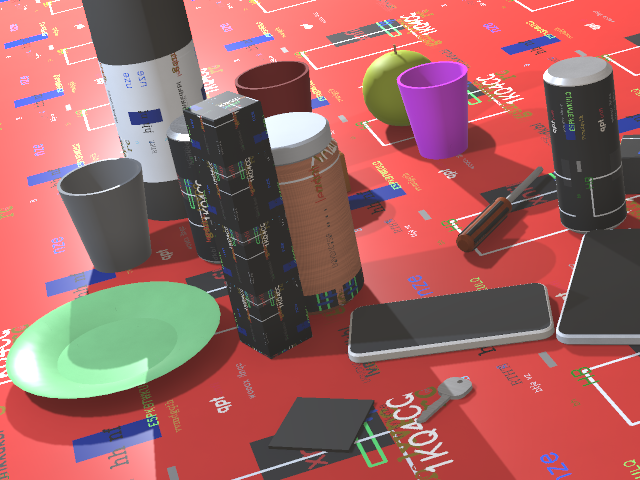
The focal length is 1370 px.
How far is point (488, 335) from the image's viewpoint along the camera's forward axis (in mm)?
973

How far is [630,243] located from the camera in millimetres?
1054

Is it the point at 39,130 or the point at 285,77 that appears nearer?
the point at 285,77

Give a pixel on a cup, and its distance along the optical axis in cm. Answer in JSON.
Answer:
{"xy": [109, 212], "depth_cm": 116.3}

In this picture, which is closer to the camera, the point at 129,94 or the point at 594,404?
the point at 594,404

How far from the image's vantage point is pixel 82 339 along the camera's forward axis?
1.091 m

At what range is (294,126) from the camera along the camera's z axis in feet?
3.382

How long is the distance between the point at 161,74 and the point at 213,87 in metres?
0.375

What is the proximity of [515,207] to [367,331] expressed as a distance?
0.733ft

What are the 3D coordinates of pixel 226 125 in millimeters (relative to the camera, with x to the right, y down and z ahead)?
(-64, -78, 938)

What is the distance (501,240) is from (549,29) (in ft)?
1.653

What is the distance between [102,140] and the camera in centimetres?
149.8

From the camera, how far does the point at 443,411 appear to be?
914mm

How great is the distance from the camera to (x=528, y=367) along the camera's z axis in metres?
0.942

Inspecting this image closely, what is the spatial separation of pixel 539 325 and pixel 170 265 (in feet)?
1.184

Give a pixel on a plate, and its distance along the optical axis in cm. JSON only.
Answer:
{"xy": [113, 340], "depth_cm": 108.0}

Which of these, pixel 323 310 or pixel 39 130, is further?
pixel 39 130

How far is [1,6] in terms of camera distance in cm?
210.7

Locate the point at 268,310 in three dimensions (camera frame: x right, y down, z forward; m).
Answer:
(-0.038, 0.052, 1.002)
